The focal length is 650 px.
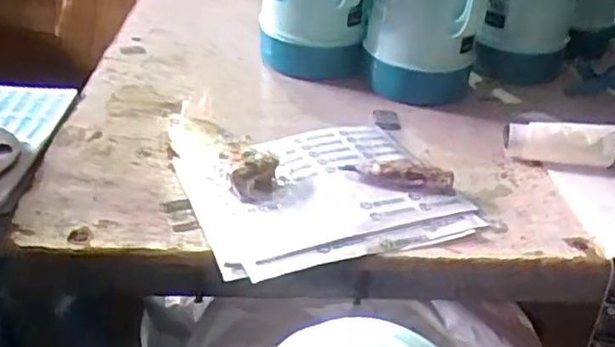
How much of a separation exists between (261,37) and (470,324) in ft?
1.72

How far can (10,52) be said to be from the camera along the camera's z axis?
1.29m

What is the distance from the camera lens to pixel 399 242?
0.61m

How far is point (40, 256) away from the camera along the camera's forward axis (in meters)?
0.57

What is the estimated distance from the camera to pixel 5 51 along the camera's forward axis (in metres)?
1.29

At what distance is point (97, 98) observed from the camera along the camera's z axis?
0.80 metres

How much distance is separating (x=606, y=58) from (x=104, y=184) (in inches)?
31.79

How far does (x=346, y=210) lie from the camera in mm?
630

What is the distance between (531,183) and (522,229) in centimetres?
10.5

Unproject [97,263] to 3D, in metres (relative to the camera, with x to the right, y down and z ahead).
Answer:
(-0.182, 0.079, 0.576)

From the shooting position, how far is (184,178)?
0.67 metres

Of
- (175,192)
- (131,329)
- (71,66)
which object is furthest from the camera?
(71,66)

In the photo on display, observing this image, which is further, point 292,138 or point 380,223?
point 292,138

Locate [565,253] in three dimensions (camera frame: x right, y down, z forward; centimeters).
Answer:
(25.1, 7.8, 61.7)

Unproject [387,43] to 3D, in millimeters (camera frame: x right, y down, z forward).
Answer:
(116, -188, 941)

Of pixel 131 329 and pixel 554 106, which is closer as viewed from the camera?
pixel 554 106

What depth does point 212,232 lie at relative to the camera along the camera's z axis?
59.7 cm

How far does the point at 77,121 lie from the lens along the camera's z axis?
0.75m

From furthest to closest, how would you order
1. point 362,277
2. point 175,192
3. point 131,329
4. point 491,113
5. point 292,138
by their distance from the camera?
point 131,329 > point 491,113 > point 292,138 > point 175,192 > point 362,277

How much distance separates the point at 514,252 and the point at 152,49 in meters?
0.60

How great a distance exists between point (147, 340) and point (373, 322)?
32.16 inches

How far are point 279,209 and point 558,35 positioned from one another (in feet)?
1.90

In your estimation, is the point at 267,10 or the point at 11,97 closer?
the point at 11,97
